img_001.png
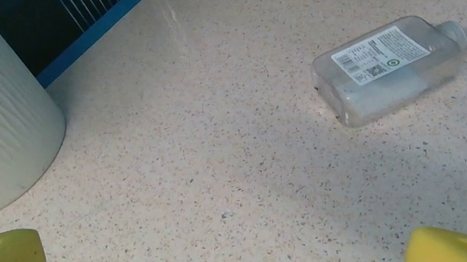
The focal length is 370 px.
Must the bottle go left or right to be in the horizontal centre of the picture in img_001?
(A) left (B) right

A

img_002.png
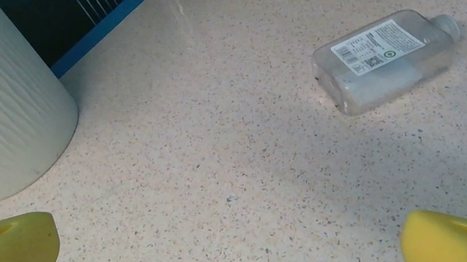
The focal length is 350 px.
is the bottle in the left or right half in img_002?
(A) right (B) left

A

